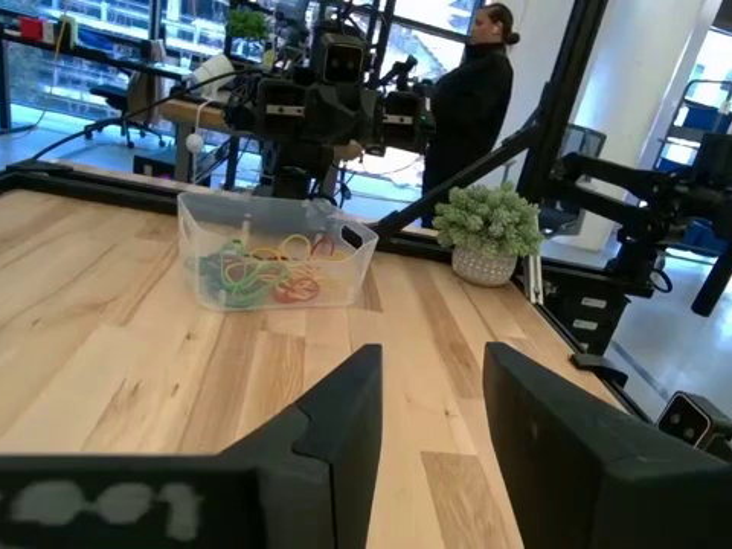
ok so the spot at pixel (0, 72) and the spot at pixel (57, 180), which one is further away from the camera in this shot The spot at pixel (0, 72)
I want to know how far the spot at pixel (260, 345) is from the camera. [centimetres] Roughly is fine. 45 cm
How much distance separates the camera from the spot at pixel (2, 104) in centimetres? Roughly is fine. 379 cm
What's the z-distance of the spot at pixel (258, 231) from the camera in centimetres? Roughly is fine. 67 cm
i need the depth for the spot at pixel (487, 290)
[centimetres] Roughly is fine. 71 cm
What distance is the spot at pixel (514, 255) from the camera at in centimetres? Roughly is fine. 69 cm
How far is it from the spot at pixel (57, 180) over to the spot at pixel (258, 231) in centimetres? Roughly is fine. 29 cm
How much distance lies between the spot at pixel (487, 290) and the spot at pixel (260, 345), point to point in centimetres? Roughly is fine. 38 cm
